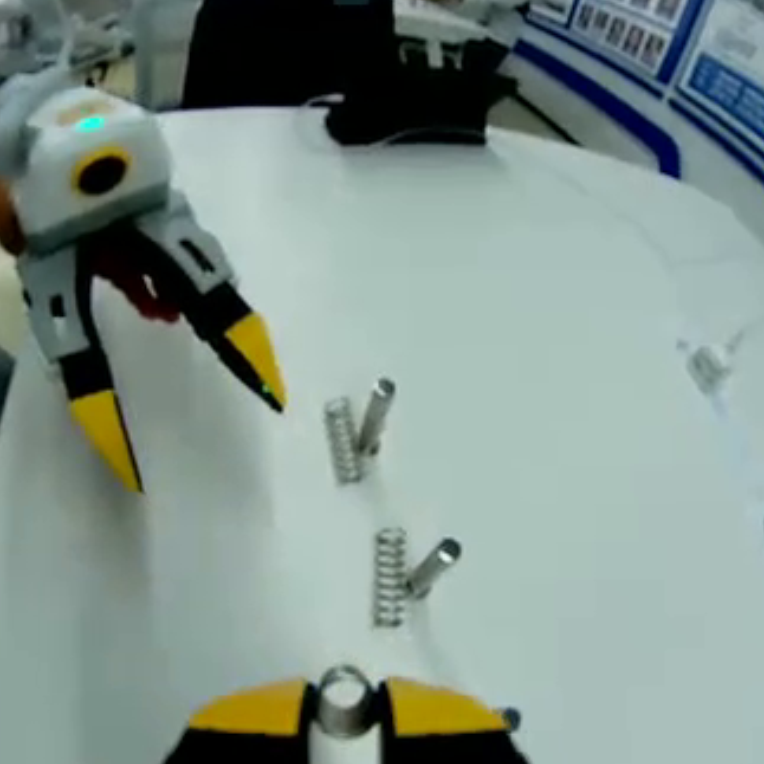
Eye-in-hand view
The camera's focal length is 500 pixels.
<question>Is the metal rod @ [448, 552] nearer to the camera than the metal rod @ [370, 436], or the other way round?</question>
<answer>the metal rod @ [448, 552]</answer>
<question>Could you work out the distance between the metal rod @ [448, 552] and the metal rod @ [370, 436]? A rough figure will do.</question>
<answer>97 millimeters</answer>
